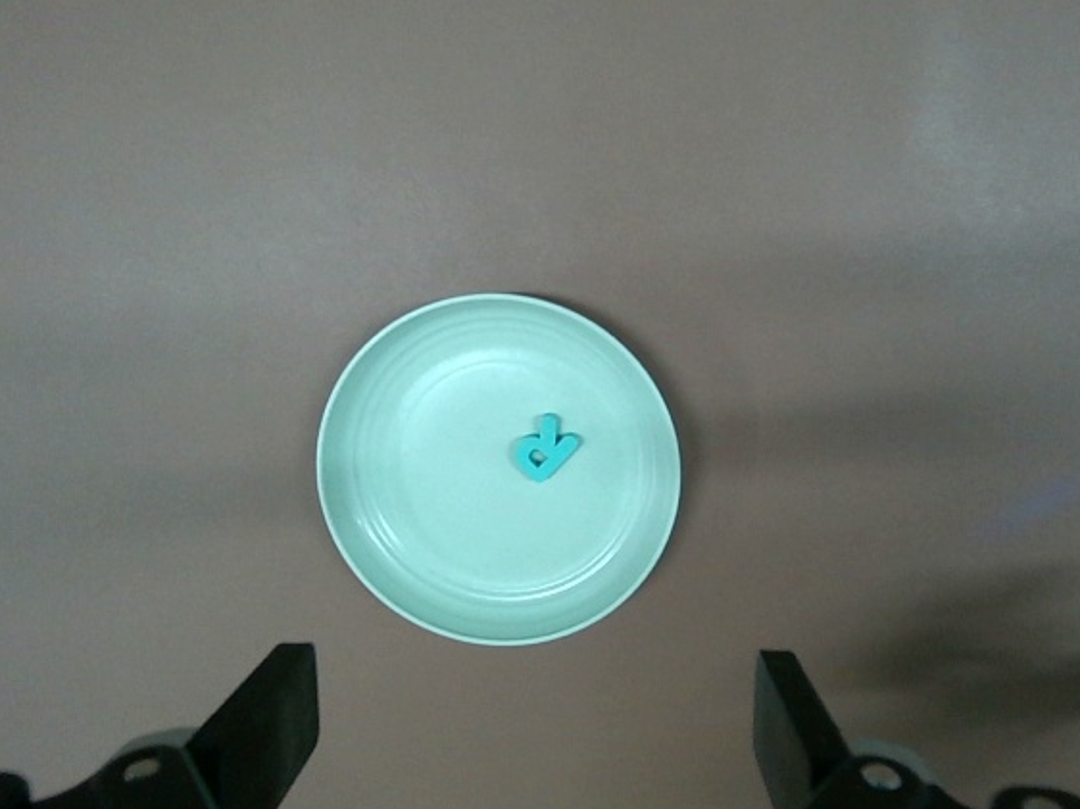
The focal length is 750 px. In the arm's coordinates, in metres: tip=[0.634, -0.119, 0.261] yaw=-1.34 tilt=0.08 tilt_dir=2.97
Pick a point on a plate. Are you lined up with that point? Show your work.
Plate: at (498, 456)
Where the gripper would land: (580, 442)
Error right in the picture ≈ -0.047 m
Error up in the picture ≈ -0.008 m
Picture right, in the arm's axes = (cos(yaw), sin(yaw)) = (cos(-1.34), sin(-1.34)) = (0.229, -0.973)
Picture up, in the arm's axes = (-sin(yaw), cos(yaw)) = (0.973, 0.229)
Move = error right * picture right + error up * picture up = -0.047 * (0.229, -0.973) + (-0.008) * (0.973, 0.229) = (-0.019, 0.044) m
New position = tip + move = (0.634, -0.119) + (-0.019, 0.044) = (0.615, -0.075) m
Length of the move = sqrt((-0.019)^2 + 0.044^2) = 0.048 m
Lined up (within 0.02 m)? 0.048 >= 0.02, so no
